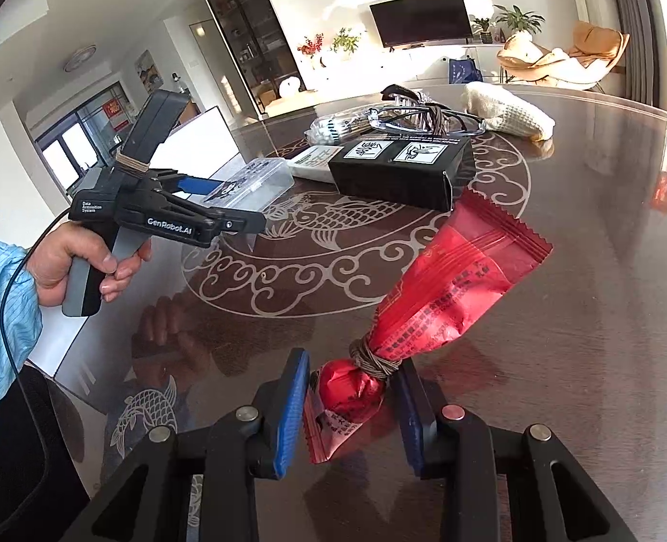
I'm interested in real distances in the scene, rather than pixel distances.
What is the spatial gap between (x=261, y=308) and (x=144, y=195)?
0.120 metres

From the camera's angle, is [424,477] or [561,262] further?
[561,262]

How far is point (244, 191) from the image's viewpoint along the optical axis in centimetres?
25.2

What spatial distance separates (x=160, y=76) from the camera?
136.27 inches

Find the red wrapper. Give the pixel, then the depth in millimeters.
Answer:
[446,282], 83 millimeters

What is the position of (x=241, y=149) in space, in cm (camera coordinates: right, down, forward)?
(-16.9, -22.2, 49.2)

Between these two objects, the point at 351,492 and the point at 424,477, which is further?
the point at 351,492

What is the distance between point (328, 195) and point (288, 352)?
0.484ft

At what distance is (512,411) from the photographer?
90 mm

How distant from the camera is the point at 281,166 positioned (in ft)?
0.892

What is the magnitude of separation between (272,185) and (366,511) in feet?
0.870

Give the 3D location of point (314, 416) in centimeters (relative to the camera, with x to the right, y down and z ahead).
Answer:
(-0.7, 5.4, 10.2)

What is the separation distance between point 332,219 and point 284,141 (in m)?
0.275

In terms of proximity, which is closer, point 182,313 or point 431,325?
point 431,325

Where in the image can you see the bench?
(605, 249)

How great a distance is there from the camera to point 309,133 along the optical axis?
0.961 feet

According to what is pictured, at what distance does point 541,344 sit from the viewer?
0.337 ft

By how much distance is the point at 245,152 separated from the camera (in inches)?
18.34

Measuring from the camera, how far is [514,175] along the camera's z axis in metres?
0.189
